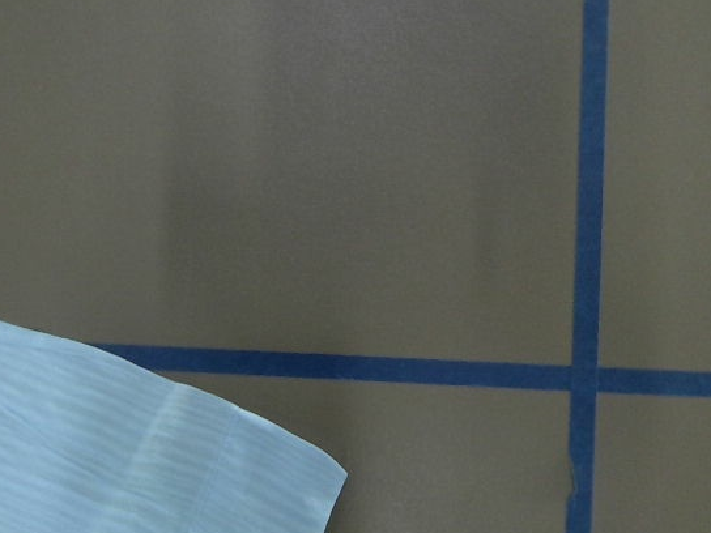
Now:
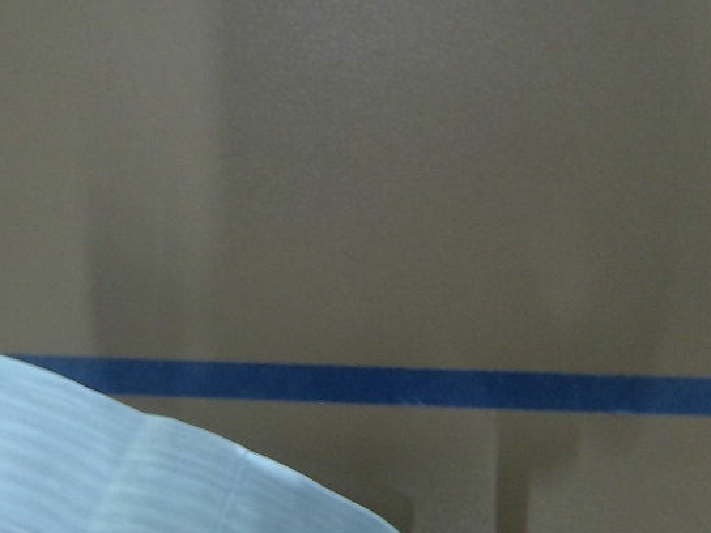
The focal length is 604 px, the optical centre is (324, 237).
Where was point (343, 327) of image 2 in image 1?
[303, 328]
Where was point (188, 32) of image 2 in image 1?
[212, 143]
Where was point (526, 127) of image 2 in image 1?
[417, 204]
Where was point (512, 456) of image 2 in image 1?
[411, 414]
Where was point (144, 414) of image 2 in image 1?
[174, 383]
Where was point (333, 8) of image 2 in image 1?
[301, 131]
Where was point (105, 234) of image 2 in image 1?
[154, 266]
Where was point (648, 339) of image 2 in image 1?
[495, 338]
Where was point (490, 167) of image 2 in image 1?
[395, 229]
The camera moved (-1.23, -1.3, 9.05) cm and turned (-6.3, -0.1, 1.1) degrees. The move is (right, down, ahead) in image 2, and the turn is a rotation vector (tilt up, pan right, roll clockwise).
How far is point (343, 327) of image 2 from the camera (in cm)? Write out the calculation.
Match in image 1: (303, 328)
Lens distortion: small
With the camera's turn undone = (303, 328) rotated by (6.3, 0.1, -1.1) degrees = (305, 261)
Parallax in y = 261 - 327 = -66 px
Pixels from centre = 261 - 237 = 24 px
Depth = (focal length * move down - pixels from centre * move ahead) / parallax = (604 * (-1.3) - 24 * 9.05) / (-66) = (-785.2 - 217.2) / (-66) = -1002.4 / (-66) = 15.2 cm
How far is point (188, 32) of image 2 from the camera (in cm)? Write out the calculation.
Match in image 1: (212, 143)
Lens distortion: small
With the camera's turn undone = (212, 143) rotated by (6.3, 0.1, -1.1) degrees = (208, 76)
Parallax in y = 76 - 32 = 44 px
Pixels from centre = 76 - 237 = -161 px
Depth = (focal length * move down - pixels from centre * move ahead) / parallax = (604 * (-1.3) - (-161) * 9.05) / 44 = (-785.2 - (-1457.05)) / 44 = 671.85 / 44 = 15.3 cm
